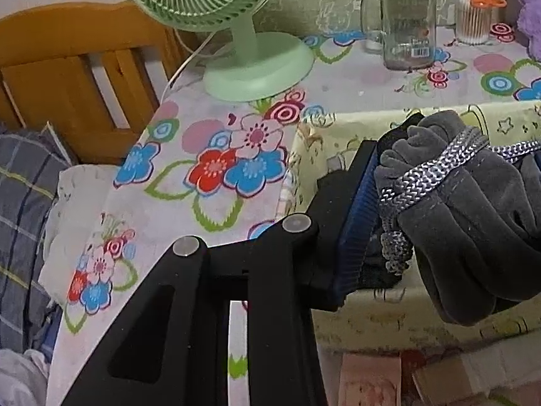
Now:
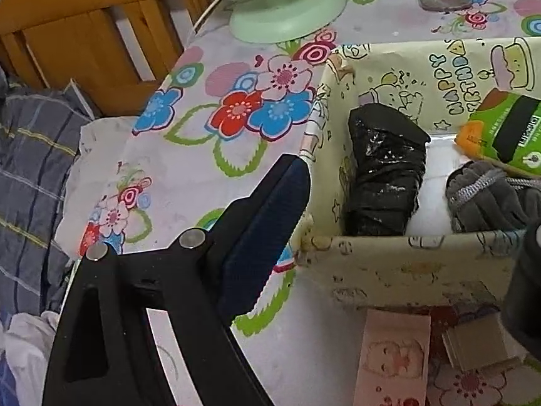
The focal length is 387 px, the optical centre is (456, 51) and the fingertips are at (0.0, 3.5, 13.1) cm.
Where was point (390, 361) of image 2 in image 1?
[366, 398]
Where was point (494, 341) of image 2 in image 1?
[460, 379]
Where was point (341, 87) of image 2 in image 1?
[310, 153]
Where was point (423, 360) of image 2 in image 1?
[396, 397]
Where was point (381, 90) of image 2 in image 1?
[346, 155]
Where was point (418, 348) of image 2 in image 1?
[391, 386]
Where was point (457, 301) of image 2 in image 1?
[424, 345]
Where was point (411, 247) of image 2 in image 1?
[376, 300]
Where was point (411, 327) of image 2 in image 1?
[382, 368]
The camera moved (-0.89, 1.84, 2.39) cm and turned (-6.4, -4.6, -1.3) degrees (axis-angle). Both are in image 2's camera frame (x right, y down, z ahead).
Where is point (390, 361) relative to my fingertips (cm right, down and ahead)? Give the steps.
In image 1: (366, 398)
Lens distortion: too large to triangulate
Depth by eye ~ 16.7 cm
Right of the camera ~ -3.8 cm
Down from the camera ~ 17.9 cm
From the fingertips = (right, down, depth) - fingertips = (-3.8, 17.9, 16.7) - (0.0, 3.5, 13.1) = (-3.8, 14.4, 3.6) cm
Is that point where the fingertips would close? no
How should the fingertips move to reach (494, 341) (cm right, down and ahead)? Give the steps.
In image 1: (460, 379)
Lens distortion: too large to triangulate
Depth by eye ~ 17.9 cm
Right of the camera ~ 2.3 cm
Down from the camera ~ 17.0 cm
From the fingertips = (right, down, depth) - fingertips = (2.3, 17.0, 17.9) - (0.0, 3.5, 13.1) = (2.3, 13.5, 4.8) cm
Is that point where the fingertips would close? no
